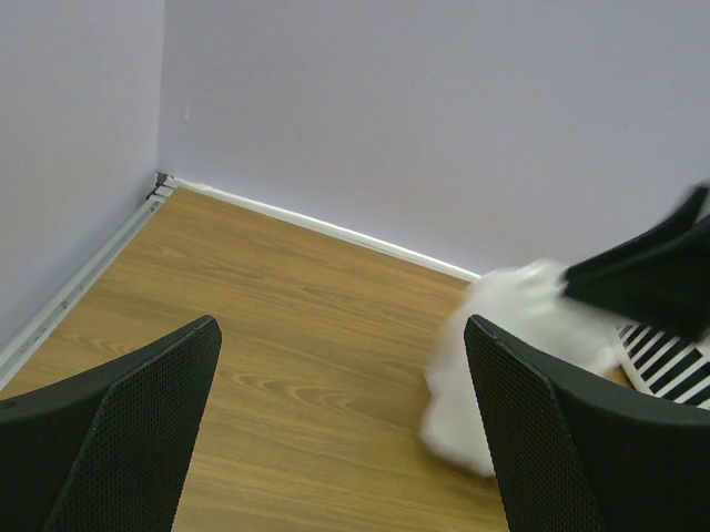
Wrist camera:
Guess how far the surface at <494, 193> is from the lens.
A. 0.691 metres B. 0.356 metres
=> A
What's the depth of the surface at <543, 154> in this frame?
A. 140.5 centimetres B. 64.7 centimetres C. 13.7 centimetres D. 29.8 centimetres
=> B
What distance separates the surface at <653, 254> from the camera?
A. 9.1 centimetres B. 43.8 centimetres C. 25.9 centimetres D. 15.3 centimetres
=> C
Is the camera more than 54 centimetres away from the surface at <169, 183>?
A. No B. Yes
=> B
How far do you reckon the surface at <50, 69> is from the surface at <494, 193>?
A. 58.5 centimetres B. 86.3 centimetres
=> A
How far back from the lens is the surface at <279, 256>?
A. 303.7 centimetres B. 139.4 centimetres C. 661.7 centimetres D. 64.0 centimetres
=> D
